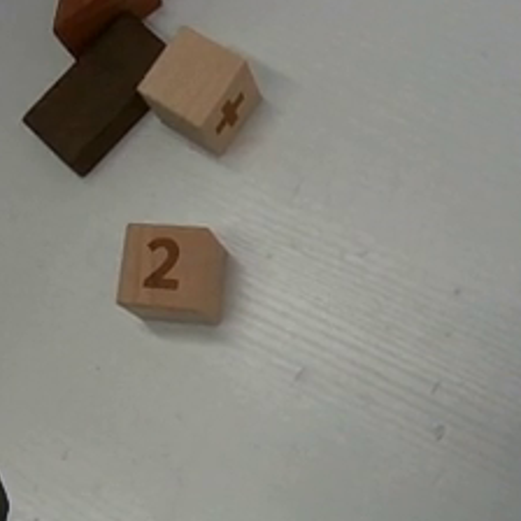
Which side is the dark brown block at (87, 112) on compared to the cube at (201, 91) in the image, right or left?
left
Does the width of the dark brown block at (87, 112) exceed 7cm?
nope
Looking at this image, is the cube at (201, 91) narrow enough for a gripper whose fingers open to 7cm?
yep
